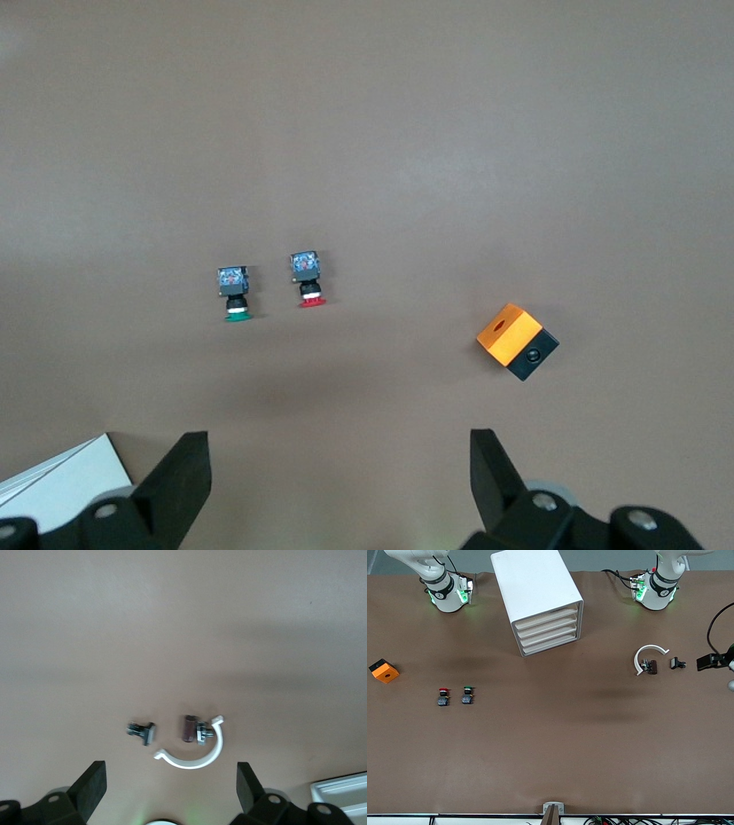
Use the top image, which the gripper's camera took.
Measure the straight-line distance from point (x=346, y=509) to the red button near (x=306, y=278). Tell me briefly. The direct distance between point (x=346, y=509) and the red button near (x=306, y=278) works out to 371mm.
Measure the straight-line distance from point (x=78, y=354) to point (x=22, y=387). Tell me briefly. The direct distance between point (x=78, y=354) and point (x=22, y=387) works out to 103mm.
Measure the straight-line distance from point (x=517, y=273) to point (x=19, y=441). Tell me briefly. The direct distance between point (x=517, y=273) and point (x=19, y=441) works out to 812mm.
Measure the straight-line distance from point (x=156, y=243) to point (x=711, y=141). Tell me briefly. The direct distance between point (x=156, y=243) and point (x=711, y=141) works out to 809mm.
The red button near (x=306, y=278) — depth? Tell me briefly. The distance from the camera to the red button near (x=306, y=278) is 627mm.
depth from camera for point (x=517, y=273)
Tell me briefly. From the lens, point (x=517, y=273) is about 645mm away.
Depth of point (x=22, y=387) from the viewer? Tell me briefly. Relative to the camera, point (x=22, y=387) sits at a depth of 683mm.
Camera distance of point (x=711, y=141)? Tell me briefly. Relative to the camera, point (x=711, y=141) sits at a depth of 617mm.
